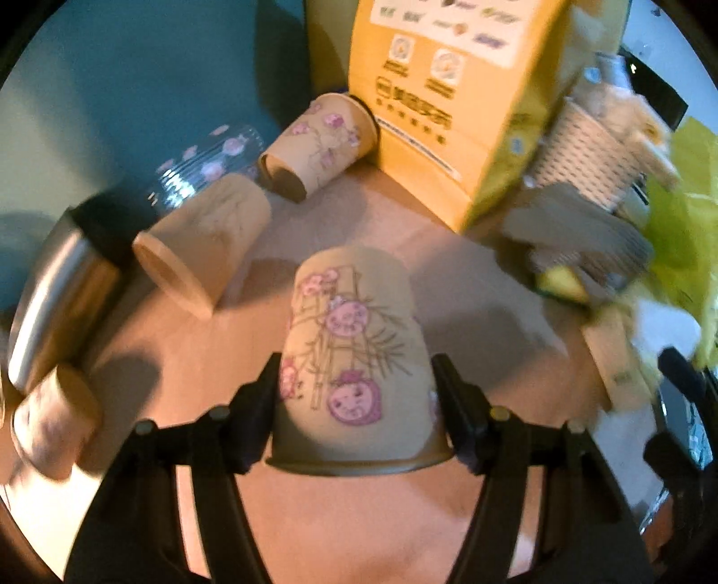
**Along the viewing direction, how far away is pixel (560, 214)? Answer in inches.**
6.2in

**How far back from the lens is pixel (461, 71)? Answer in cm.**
11.0cm

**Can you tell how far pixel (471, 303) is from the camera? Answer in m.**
0.184m

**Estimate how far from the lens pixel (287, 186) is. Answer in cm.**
20.1cm

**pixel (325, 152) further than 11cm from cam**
Yes

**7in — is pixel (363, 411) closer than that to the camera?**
Yes

